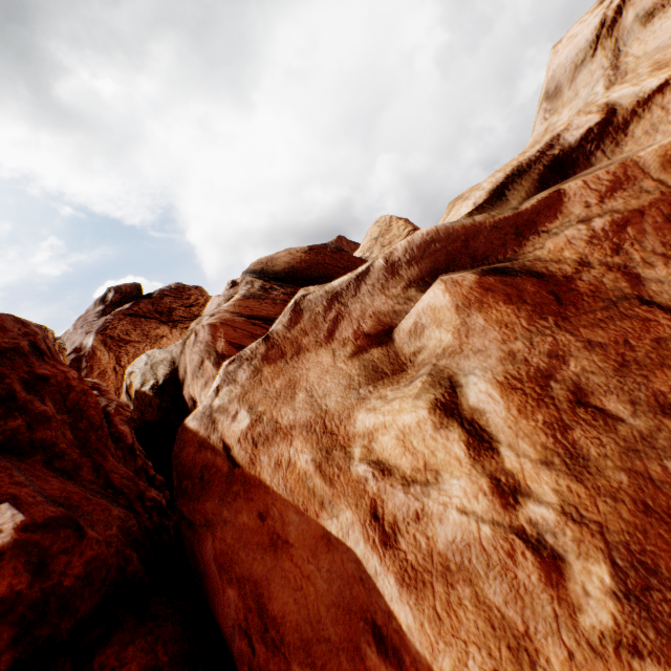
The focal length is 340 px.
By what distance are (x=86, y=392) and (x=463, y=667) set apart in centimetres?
745

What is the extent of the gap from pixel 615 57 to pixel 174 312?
38.8 meters

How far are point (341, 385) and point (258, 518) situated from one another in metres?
2.12

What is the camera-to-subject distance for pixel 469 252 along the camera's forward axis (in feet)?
15.7

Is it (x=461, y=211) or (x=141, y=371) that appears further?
(x=141, y=371)

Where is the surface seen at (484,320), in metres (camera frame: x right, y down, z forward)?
(1.82, -0.19, 4.09)

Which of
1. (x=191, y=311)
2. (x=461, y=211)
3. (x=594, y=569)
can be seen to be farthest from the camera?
(x=191, y=311)

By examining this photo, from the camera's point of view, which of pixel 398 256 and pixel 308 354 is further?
pixel 308 354

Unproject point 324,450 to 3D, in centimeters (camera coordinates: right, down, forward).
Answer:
(-15, 153, 448)

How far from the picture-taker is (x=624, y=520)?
2811 mm

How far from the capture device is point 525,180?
4988mm

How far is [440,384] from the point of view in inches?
162

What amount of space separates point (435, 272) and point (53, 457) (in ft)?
21.8

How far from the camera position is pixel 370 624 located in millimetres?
3395

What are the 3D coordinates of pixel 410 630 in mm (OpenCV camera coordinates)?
(705, 2777, 3156)

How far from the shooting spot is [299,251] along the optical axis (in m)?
13.9

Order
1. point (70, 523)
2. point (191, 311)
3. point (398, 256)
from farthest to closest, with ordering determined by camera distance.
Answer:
point (191, 311) > point (398, 256) > point (70, 523)

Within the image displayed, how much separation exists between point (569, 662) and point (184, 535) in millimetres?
4820

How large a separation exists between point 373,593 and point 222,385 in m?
3.98

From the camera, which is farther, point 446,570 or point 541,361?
point 541,361

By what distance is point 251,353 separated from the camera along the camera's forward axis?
6250 millimetres

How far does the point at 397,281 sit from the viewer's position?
527 cm

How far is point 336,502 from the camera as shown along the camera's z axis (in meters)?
4.08
